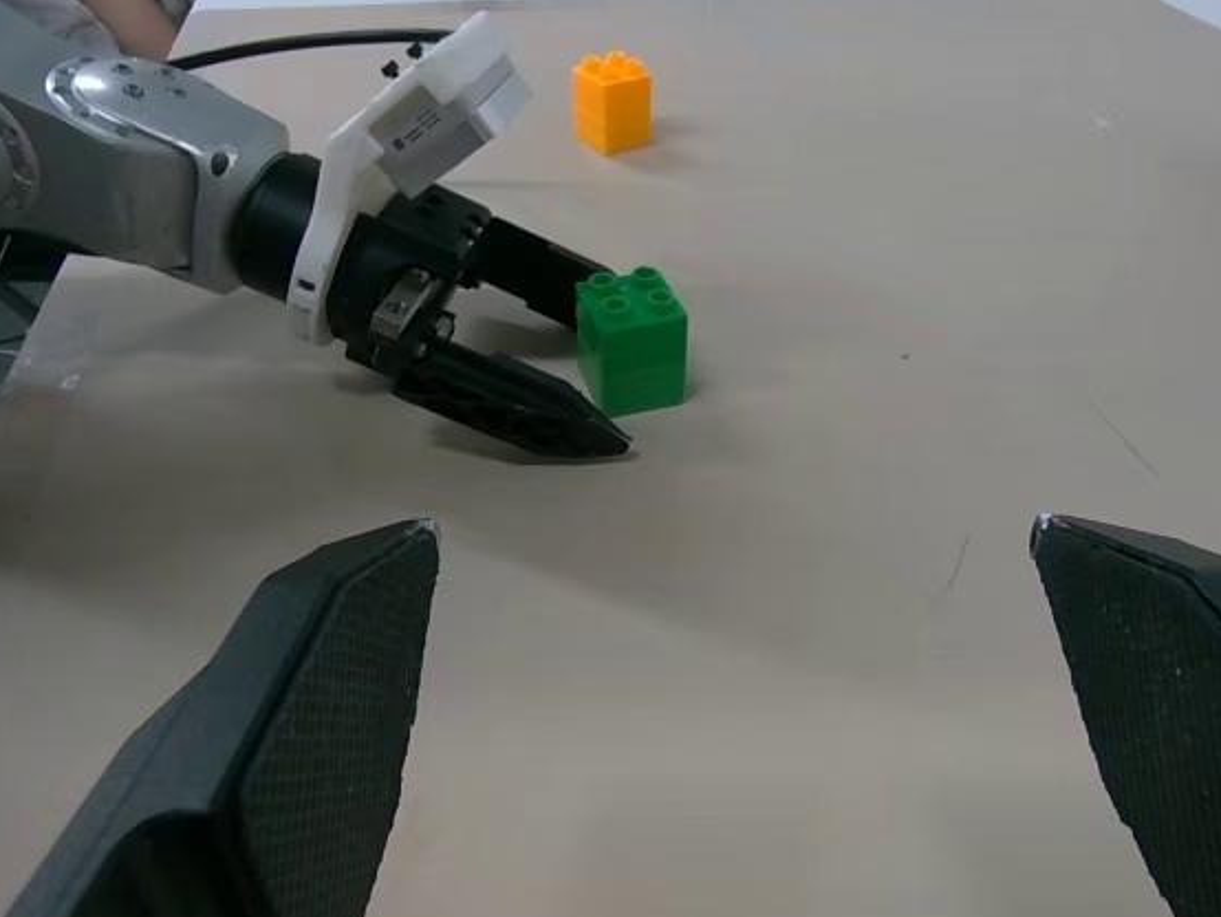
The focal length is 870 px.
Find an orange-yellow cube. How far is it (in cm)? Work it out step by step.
Location: (609, 87)
Edge pixels: (612, 51), (612, 153)
Size in pixels = 153 - 51 = 102 px
Actual size ~ 5.0 cm
Distance = focal length * actual size / size in pixels = 870 * 5.0 / 102 = 42.6 cm
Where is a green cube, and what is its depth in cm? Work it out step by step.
Location: (633, 322)
Edge pixels: (632, 274), (632, 413)
Size in pixels = 413 - 274 = 139 px
Actual size ~ 4.8 cm
Distance = focal length * actual size / size in pixels = 870 * 4.8 / 139 = 30.0 cm
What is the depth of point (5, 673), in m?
0.221
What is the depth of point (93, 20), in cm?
104.6
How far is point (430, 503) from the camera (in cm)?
26.9
